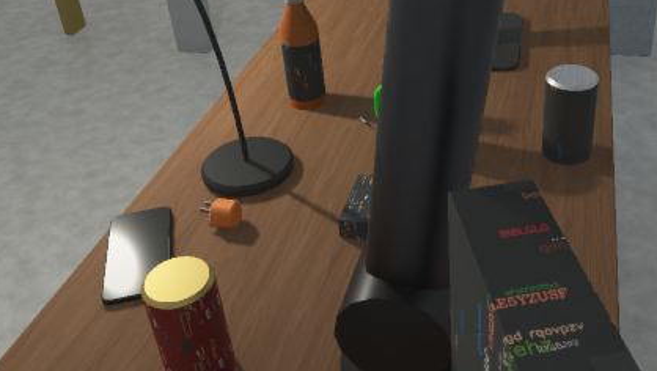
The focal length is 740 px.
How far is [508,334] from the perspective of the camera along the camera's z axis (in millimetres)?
375

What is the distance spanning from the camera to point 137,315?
838 mm

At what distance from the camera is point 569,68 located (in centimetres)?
92.9

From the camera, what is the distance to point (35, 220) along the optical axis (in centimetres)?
243.6

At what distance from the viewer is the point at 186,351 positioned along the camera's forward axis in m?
0.702

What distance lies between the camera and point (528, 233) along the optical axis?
432mm

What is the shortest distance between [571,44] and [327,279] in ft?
2.195

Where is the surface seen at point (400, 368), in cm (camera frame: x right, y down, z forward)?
(6.1, 15.2, 63.5)

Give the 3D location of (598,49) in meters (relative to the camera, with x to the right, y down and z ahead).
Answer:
(0.458, -0.230, 1.215)

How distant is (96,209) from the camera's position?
2448 mm

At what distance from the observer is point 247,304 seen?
0.832 metres

